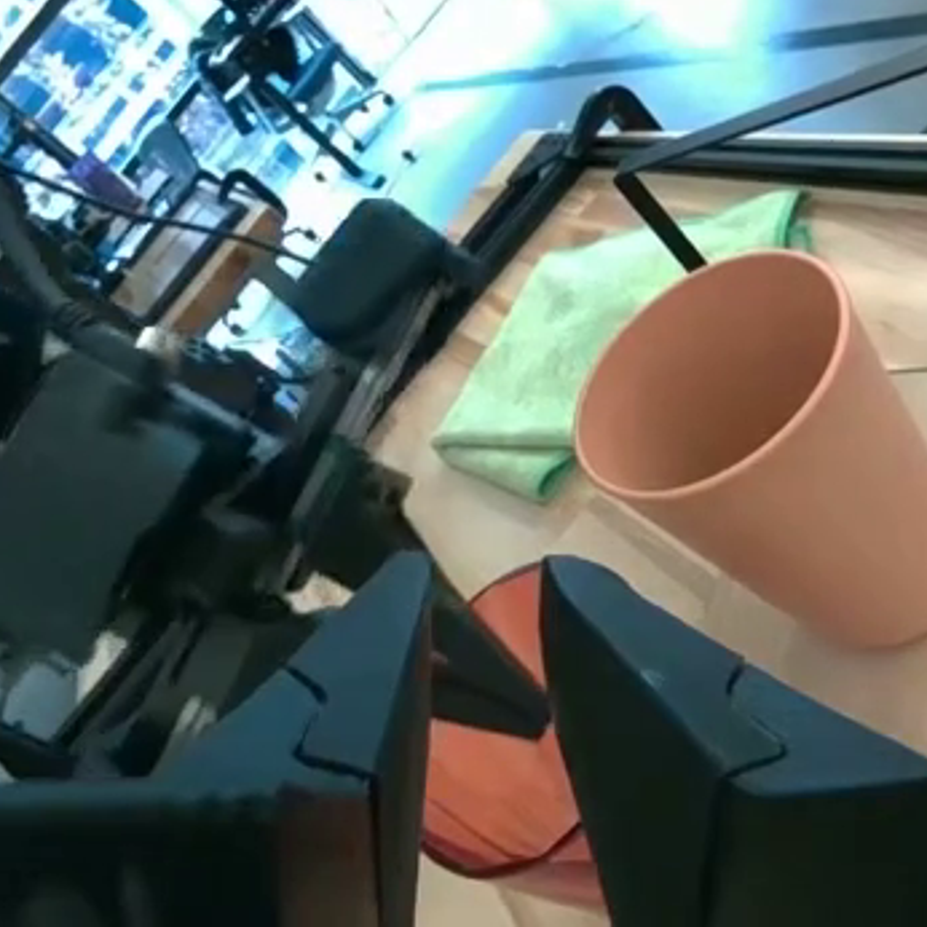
Relative to the camera, where is the tan cup? Axes are x right, y down, z forward; units are centimeters.

(10.7, -0.6, 29.2)

